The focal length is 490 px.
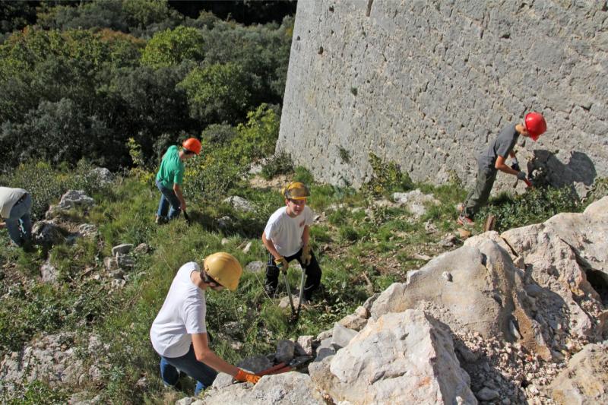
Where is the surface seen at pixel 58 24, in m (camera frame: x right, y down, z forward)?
(-12.16, -8.82, 24.45)

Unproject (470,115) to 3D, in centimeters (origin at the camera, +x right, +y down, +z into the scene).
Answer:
(206, -108, 610)

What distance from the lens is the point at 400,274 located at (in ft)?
16.6

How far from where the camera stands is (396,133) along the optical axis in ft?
24.3

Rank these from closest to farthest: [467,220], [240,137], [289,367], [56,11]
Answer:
[289,367]
[467,220]
[240,137]
[56,11]

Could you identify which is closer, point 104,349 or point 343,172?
point 104,349

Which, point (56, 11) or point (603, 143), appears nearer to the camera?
point (603, 143)

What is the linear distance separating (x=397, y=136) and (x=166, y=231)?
3.62m

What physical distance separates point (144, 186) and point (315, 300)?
4.57 m

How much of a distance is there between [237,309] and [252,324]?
0.85ft

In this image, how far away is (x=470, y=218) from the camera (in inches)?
224

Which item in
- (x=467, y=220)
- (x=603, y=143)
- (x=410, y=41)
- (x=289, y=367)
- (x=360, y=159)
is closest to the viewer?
(x=289, y=367)

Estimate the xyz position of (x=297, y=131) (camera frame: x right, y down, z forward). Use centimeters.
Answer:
(-14, -152, 1048)

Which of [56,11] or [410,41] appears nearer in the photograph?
[410,41]

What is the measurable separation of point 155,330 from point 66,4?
29442 millimetres

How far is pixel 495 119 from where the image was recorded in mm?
5758

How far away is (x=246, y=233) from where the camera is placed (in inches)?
258

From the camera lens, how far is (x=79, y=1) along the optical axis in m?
28.3

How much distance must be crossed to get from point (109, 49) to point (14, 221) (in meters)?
14.3

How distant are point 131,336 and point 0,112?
1078 cm

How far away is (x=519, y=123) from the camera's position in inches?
211

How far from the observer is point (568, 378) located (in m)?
2.88

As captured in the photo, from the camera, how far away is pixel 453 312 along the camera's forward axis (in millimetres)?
3293
